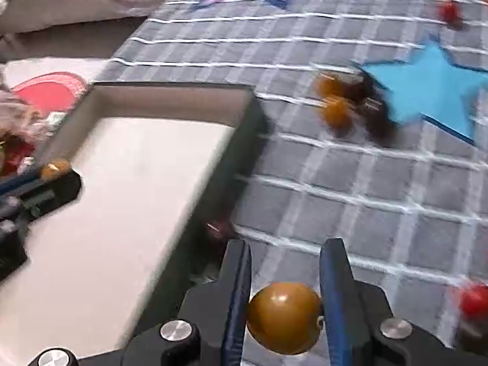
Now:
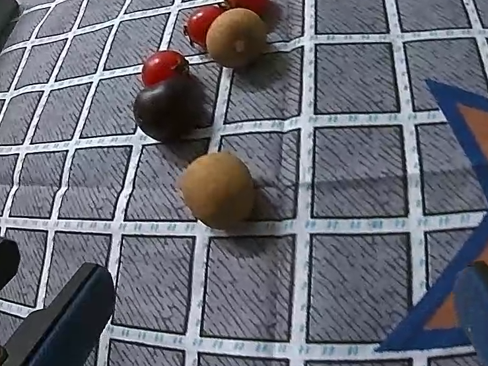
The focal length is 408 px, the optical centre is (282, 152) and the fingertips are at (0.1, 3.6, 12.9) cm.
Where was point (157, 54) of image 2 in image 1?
[467, 279]
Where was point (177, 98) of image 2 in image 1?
out of view
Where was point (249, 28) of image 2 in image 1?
out of view
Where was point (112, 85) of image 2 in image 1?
[414, 286]
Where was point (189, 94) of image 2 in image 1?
out of view
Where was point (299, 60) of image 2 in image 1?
out of view
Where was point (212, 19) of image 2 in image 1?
out of view
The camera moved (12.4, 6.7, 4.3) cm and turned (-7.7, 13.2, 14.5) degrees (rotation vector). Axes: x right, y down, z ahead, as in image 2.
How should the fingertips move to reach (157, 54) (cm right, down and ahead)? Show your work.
Same point in image 1: (467, 279)
Lens distortion: too large to triangulate
Depth ≈ 17.3 cm
Right of the camera ≈ -5.6 cm
Down from the camera ≈ -4.4 cm
From the fingertips = (right, down, depth) - fingertips = (-5.6, -4.4, 17.3) - (0.1, 3.6, 12.9) = (-5.7, -8.0, 4.4) cm
Between the fingers? no
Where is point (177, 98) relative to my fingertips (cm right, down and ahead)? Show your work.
Same point in image 1: out of view, so can't triangulate
Depth ≈ 15.9 cm
Right of the camera = (x - centre x) * depth / focal length = (177 - 282) * 15.9 / 408 = -4.1 cm
Down from the camera = (y - centre y) * depth / focal length = (98 - 152) * 15.9 / 408 = -2.1 cm
From the fingertips = (right, down, depth) - fingertips = (-4.1, -2.1, 15.9) - (0.1, 3.6, 12.9) = (-4.2, -5.7, 3.0) cm
Between the fingers? no
